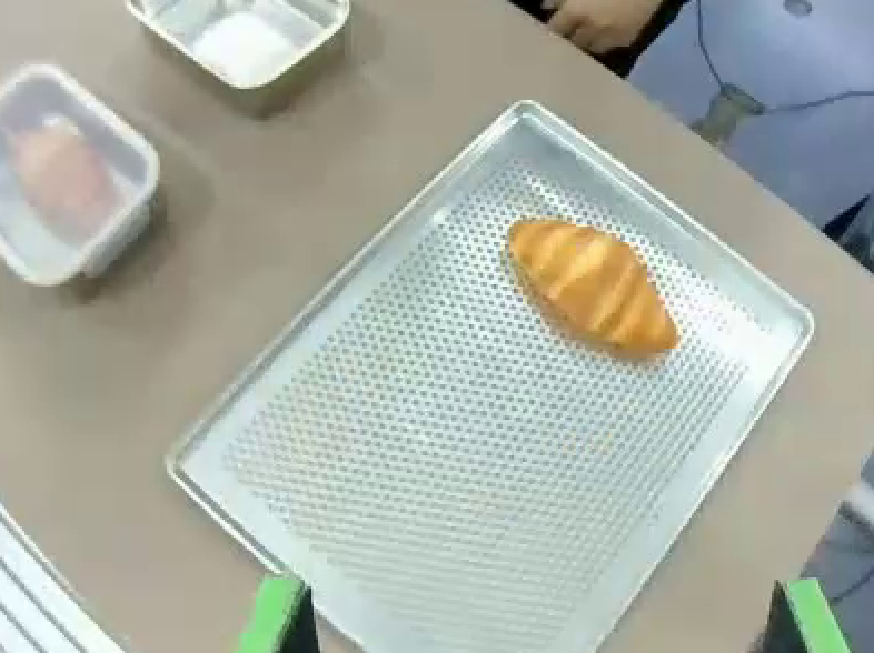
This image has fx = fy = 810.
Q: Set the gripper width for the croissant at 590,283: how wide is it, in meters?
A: 0.084
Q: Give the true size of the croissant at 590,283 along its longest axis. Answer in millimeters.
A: 137
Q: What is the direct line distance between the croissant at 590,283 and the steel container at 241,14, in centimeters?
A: 40.5
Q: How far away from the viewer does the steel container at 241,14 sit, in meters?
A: 0.640
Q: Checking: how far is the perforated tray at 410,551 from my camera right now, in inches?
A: 20.8
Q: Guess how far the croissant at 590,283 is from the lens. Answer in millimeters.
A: 559
